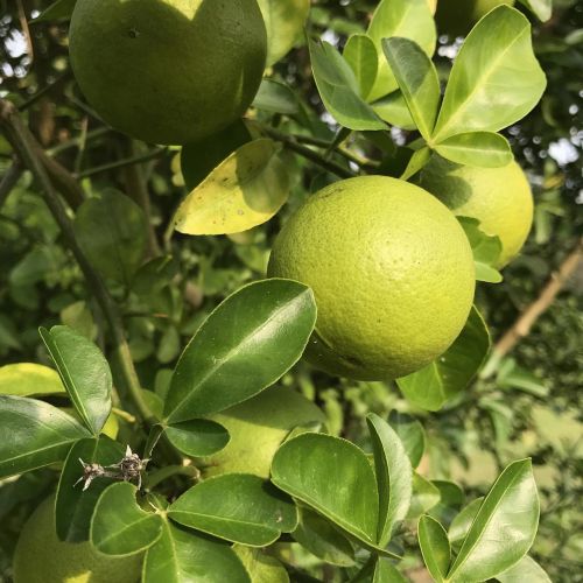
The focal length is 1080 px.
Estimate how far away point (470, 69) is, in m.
0.420
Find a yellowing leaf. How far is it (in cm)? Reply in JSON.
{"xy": [237, 192], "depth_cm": 42.6}
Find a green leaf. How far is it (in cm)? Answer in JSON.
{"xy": [241, 348], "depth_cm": 37.3}
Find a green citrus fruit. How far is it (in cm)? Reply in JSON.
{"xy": [378, 276], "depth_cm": 38.3}
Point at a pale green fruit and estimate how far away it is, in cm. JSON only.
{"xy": [260, 430], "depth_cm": 42.9}
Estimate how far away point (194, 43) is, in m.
0.391
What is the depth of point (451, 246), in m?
0.392
